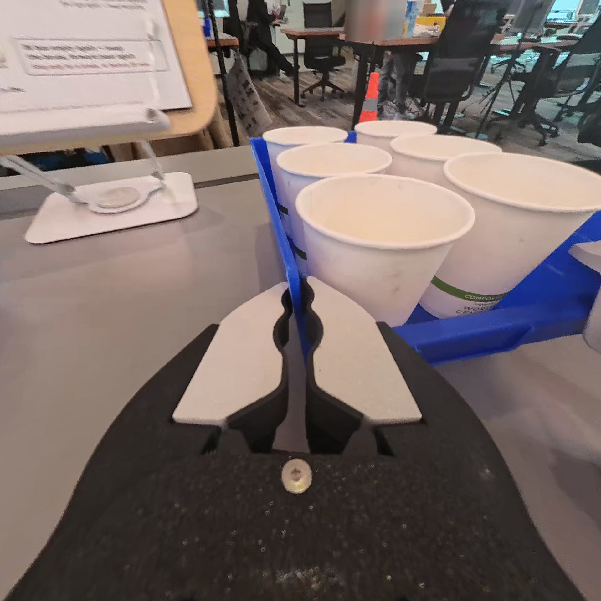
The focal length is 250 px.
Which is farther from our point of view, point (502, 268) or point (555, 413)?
point (555, 413)

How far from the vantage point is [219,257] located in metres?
0.318

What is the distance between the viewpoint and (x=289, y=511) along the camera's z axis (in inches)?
1.74

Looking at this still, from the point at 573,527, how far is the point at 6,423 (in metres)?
0.387

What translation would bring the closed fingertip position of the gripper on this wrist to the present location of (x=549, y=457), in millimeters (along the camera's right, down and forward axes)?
(172, 117, 29)

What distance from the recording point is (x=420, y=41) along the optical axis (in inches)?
75.51

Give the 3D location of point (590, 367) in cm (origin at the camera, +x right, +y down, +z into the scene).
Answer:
(24.9, 5.7, 21.6)

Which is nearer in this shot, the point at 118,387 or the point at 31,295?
the point at 118,387

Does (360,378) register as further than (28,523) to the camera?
No

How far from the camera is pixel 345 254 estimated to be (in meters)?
0.121

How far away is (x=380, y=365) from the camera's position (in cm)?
7.8

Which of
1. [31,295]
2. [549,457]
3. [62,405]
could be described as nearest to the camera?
[549,457]

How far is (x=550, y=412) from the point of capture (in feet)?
0.630

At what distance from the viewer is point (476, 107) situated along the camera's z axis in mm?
3429

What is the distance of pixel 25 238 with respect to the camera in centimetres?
34.6

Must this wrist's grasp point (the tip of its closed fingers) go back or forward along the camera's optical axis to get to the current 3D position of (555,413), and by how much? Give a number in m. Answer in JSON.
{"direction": "forward", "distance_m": 0.048}

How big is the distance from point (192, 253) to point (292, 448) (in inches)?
10.08

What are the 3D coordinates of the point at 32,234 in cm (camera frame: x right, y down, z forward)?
(-36.7, -9.0, 34.5)

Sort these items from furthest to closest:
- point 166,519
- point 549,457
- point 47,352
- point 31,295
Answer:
point 31,295 > point 47,352 > point 549,457 > point 166,519

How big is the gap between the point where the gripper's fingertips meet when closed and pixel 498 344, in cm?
13.7

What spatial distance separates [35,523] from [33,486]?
22 millimetres

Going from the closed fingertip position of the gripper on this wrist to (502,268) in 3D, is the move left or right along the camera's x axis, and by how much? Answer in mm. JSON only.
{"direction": "right", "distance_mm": 133}

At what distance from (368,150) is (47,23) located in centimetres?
32.2

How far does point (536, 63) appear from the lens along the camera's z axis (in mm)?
2341

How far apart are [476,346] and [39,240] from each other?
1.651 ft

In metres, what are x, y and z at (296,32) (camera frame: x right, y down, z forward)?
(-0.045, -3.375, 3.175)

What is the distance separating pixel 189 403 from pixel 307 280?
7.3 cm
